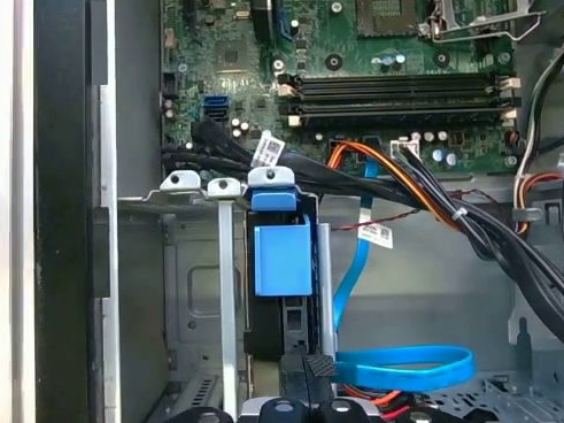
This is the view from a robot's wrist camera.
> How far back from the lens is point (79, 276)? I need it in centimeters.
15.4cm
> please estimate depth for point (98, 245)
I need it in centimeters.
15.9cm
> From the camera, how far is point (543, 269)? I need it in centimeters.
23.0cm
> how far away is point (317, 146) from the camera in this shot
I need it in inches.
12.2in
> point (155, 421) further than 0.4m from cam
no
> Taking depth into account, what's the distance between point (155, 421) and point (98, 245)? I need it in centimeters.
14.1cm
